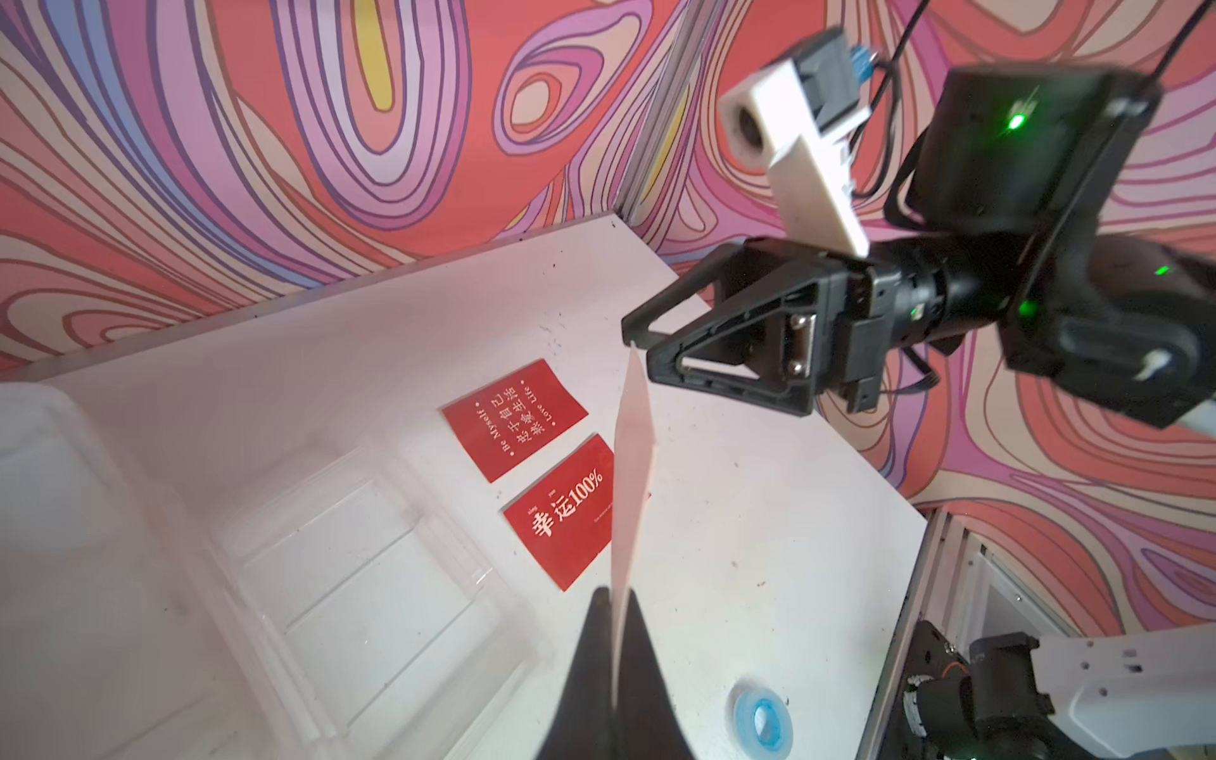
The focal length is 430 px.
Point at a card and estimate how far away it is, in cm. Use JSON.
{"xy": [508, 418], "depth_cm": 49.1}
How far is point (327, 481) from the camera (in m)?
0.388
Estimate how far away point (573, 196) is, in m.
0.754
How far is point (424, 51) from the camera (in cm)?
43.7
